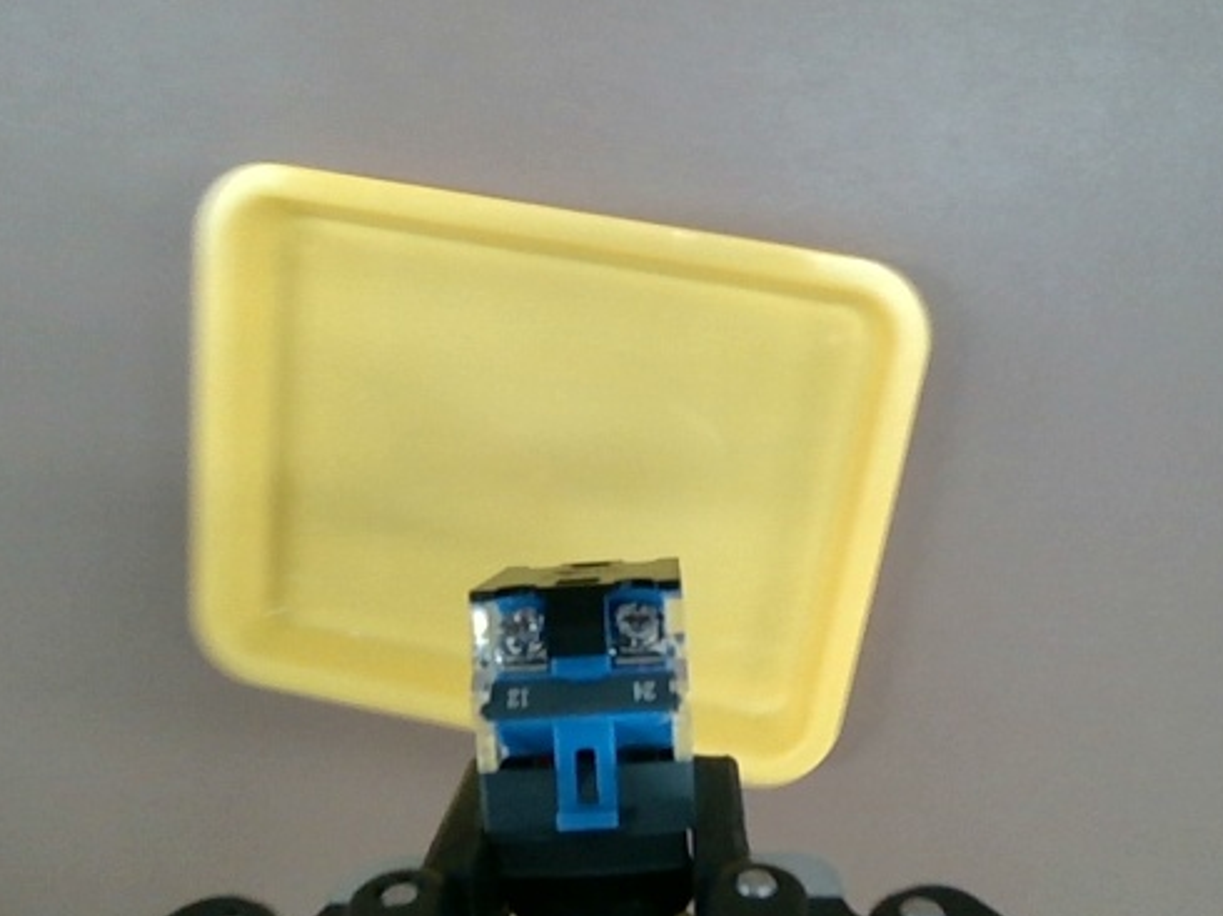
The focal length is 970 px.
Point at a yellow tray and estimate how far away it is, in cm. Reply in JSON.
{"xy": [450, 390], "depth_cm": 47.1}
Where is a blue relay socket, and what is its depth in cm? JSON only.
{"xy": [585, 735], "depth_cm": 12.4}
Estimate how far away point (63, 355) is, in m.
0.49
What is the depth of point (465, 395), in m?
0.47
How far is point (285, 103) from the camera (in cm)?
44.4
